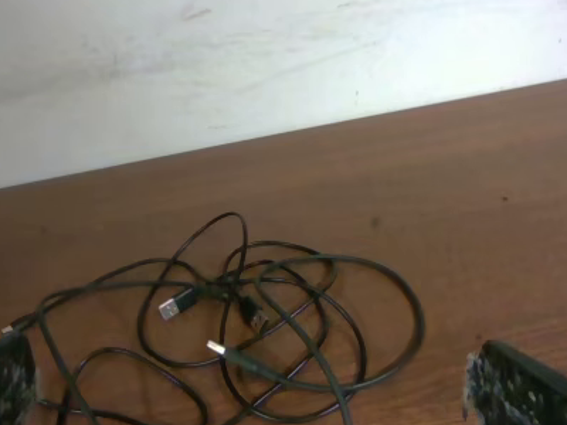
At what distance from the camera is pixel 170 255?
424mm

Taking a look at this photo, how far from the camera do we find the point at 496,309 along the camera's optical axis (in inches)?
12.33

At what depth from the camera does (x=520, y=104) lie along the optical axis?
57.7 cm

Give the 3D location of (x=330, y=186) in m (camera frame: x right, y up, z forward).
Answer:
(0.049, 0.028, 0.485)

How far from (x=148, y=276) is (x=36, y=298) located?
0.104m

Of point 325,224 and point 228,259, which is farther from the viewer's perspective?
point 325,224

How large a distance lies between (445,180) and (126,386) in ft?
1.108

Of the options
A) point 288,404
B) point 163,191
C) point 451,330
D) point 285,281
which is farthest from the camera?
point 163,191

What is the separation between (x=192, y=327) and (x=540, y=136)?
413mm

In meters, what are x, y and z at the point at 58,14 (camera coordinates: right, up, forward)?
(-0.268, 0.236, 0.527)

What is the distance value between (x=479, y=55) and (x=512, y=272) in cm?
36.5

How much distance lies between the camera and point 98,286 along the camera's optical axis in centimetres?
39.9

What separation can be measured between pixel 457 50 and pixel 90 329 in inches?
20.97

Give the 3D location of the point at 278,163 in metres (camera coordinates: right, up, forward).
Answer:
(-0.007, 0.058, 0.548)

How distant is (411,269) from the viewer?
1.179ft

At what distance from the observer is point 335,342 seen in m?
0.312

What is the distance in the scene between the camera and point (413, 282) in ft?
1.139

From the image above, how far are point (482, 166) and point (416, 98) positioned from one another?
0.185 m

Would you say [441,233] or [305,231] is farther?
[305,231]

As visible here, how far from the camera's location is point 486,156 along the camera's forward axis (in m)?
0.484

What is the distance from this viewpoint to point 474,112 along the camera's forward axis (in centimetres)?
58.0

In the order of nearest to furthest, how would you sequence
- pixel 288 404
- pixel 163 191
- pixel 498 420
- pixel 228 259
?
pixel 498 420, pixel 288 404, pixel 228 259, pixel 163 191

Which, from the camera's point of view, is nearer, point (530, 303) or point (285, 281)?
point (530, 303)
